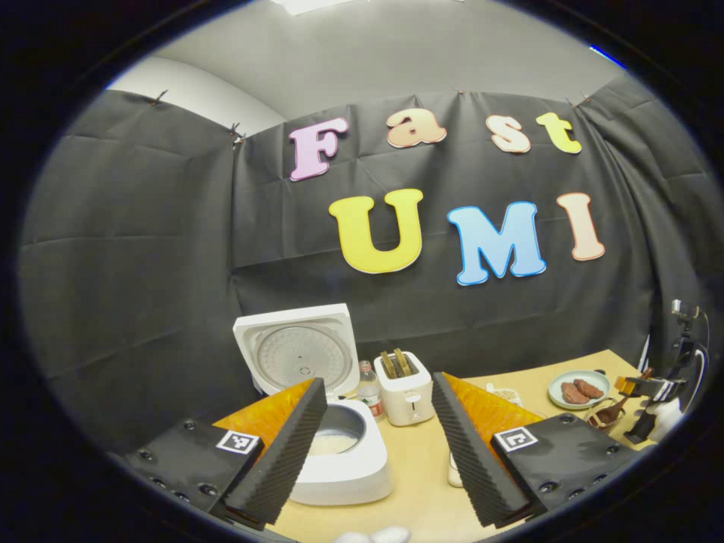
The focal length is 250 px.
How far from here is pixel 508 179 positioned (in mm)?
778

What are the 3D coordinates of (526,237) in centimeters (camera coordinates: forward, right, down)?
(76.3, 62.8, -15.4)

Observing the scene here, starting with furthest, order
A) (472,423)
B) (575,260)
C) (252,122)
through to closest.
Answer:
(252,122), (575,260), (472,423)

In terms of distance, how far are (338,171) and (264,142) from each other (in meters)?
0.555

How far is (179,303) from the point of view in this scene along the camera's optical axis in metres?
0.726

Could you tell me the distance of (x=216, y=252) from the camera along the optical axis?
0.967 m

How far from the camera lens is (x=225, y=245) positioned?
3.347 ft

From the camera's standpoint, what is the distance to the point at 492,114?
2.487ft

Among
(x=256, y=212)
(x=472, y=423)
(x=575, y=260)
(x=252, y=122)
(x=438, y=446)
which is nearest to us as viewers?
(x=472, y=423)

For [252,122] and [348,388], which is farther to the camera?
[252,122]

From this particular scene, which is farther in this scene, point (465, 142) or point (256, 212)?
point (256, 212)

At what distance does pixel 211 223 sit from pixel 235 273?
0.298m

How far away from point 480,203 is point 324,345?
31.14 inches

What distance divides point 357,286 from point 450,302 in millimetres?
368

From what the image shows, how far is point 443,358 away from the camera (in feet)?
2.856

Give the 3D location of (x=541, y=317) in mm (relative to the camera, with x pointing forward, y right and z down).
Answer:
(755, 715, 208)

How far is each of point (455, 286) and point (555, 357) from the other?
61.1 cm

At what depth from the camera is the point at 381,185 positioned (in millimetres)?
912

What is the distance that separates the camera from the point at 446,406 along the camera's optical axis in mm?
105

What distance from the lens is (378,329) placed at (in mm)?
924

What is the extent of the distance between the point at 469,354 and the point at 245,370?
1.001 meters

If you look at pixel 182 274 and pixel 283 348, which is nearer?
pixel 283 348

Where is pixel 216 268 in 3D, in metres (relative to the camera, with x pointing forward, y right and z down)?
(0.946, -0.661, -0.015)
